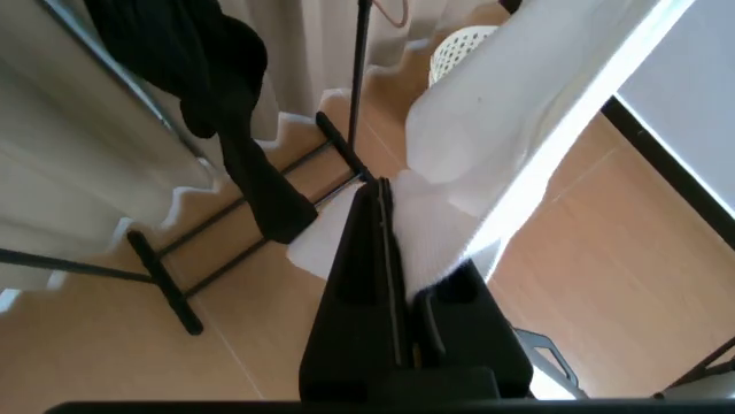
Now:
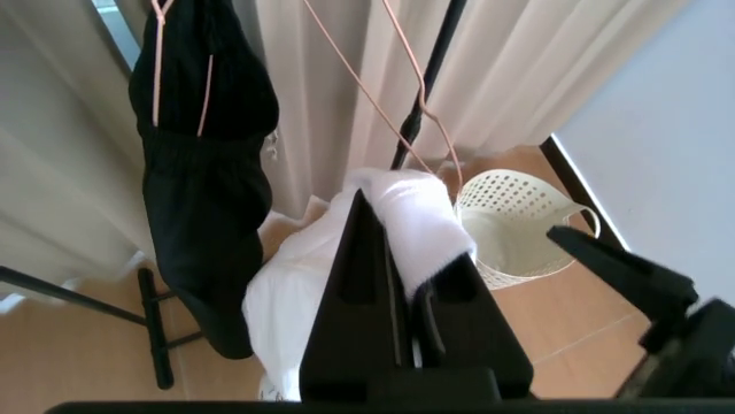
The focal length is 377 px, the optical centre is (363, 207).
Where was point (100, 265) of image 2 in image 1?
[85, 238]
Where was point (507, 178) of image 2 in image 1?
[475, 37]
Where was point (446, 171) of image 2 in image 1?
[410, 53]
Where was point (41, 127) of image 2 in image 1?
out of view
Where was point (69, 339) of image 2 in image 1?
[85, 317]
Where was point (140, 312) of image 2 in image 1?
[145, 272]
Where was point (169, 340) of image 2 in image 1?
[184, 291]
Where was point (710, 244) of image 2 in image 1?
[689, 50]
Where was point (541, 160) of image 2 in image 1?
[504, 16]
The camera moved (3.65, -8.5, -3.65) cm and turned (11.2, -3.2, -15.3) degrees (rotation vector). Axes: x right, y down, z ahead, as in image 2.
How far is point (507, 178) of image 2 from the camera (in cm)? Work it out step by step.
Same point in image 1: (475, 37)
Lens distortion: small
Corrected for the turn = (475, 37) rotated by (-11.2, 3.2, 15.3) degrees = (521, 152)
Shift in y = 152 − 178 = -26 px
Pixels from centre = 152 − 207 = -55 px
Depth = (focal length × move down − pixels from centre × move ahead) ÷ shift = (377 × (-8.5) − (-55) × (-3.65)) ÷ (-26) = (-3204.5 − 200.75) ÷ (-26) = -3405.25 ÷ (-26) = 131.0 cm
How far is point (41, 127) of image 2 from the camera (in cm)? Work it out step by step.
Same point in image 1: out of view, so can't triangulate
Depth ≈ 63.1 cm
